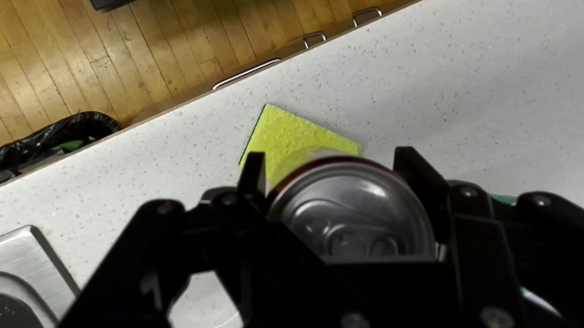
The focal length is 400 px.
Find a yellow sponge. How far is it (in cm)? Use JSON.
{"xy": [285, 133], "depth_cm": 40.0}
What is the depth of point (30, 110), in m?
1.159
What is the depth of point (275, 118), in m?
0.395
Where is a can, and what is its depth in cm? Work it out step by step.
Pixel: (346, 203)
Opposite edges: (272, 203), (421, 203)
Apparent size = 421 − 272 = 149 px
Real size ≈ 4.8 cm
Depth = focal length × real size / apparent size = 400 × 4.8 / 149 = 12.9 cm
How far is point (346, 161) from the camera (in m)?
0.132
